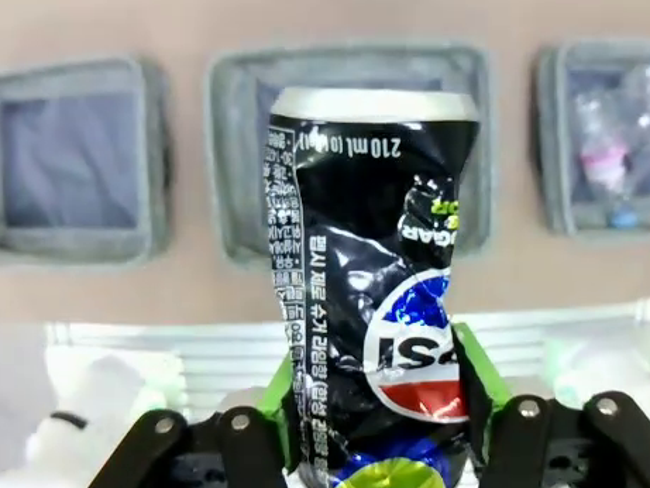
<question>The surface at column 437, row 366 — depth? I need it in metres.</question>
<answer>0.111 m</answer>
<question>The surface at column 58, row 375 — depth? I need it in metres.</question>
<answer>0.795 m</answer>
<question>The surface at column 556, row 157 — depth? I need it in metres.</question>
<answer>0.506 m</answer>
